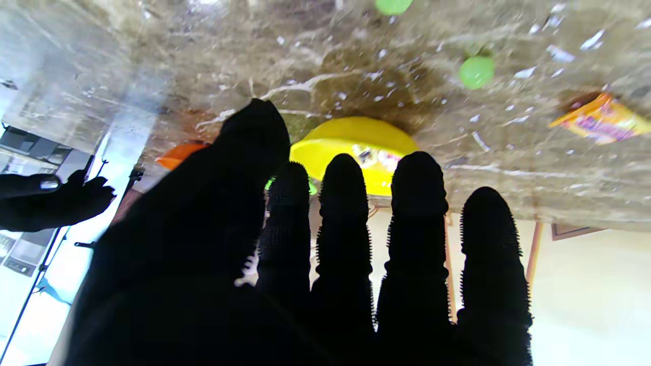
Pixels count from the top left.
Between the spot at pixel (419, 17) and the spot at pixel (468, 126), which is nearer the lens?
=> spot at pixel (419, 17)
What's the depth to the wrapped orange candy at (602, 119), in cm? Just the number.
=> 18.1
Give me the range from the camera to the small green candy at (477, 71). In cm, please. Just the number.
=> 16.5
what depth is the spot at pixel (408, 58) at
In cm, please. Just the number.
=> 18.2
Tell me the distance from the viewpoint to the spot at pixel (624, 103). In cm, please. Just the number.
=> 17.6
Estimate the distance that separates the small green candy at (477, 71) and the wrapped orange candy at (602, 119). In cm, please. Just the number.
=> 9.7
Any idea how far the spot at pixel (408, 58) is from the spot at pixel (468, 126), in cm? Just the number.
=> 9.8
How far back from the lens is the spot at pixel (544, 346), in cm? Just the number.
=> 45.4
